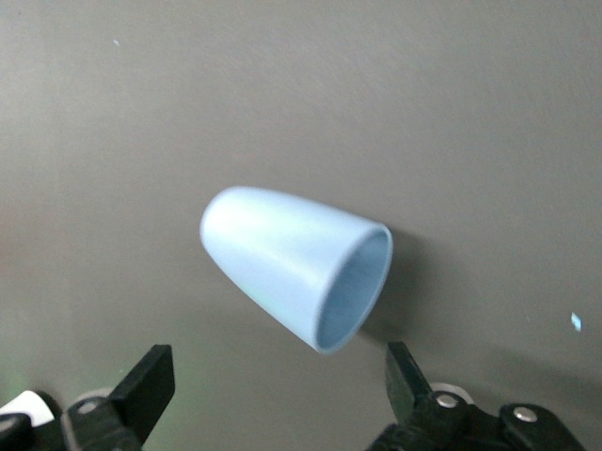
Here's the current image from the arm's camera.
[request] How far is the point at [296, 379] from me, looking through this camera in millimetres?
[reply] 281 millimetres.
[request] The point at [283, 337] or the point at [35, 210]: which one is farther away from the camera?
[reply] I think the point at [35, 210].
[request] Please determine how far apart the point at [296, 379] and the point at [565, 240] are. Use millimetres.
[reply] 203 millimetres
